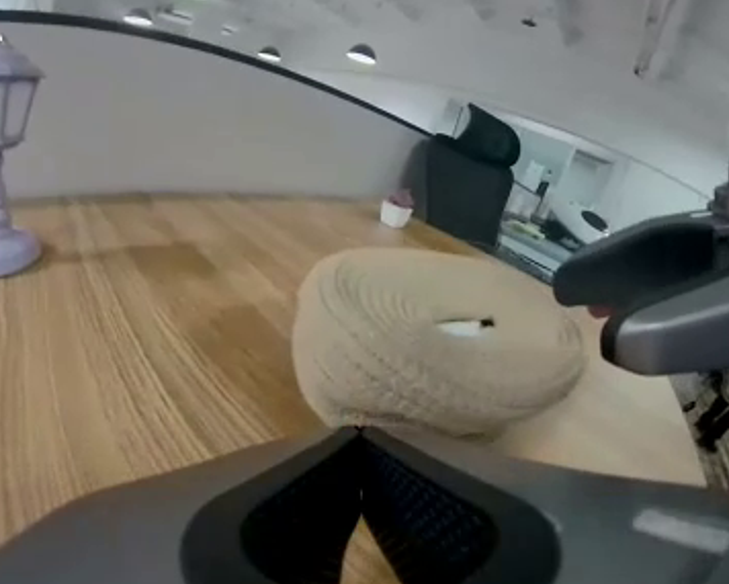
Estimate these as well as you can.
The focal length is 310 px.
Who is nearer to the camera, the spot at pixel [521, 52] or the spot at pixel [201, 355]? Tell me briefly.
The spot at pixel [201, 355], by the look of it.
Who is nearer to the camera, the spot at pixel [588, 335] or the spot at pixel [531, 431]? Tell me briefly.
The spot at pixel [531, 431], by the look of it.
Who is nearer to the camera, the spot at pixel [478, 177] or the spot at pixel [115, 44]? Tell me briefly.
The spot at pixel [115, 44], by the look of it.
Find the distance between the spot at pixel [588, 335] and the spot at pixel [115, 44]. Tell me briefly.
Best guess: 852 millimetres.
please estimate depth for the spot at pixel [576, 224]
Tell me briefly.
Depth: 1477 millimetres.
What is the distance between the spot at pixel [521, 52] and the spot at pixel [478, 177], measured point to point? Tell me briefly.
About 5019 millimetres, straight-line.
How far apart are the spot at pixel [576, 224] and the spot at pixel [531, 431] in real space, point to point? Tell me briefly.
Estimated: 1692 millimetres.
